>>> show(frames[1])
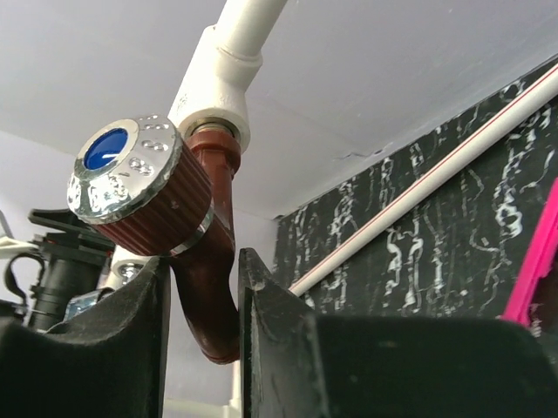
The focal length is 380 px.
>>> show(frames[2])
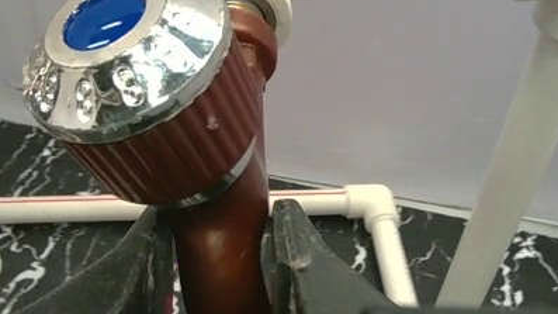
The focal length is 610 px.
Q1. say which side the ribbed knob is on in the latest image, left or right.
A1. Left

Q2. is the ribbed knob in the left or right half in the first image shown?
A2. Left

